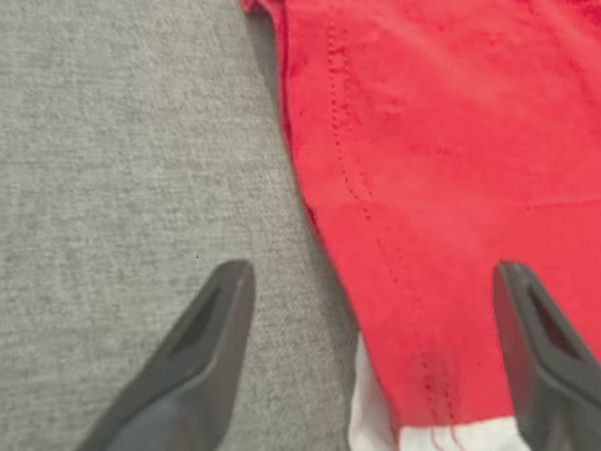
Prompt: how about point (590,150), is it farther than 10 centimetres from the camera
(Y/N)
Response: Y

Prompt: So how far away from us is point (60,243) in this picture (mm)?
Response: 119 millimetres

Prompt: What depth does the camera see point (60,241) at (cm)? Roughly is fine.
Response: 12 centimetres

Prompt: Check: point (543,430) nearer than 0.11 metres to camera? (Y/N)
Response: Y

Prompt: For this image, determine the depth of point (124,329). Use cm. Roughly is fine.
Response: 11 centimetres

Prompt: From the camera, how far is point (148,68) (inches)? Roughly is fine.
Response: 6 inches

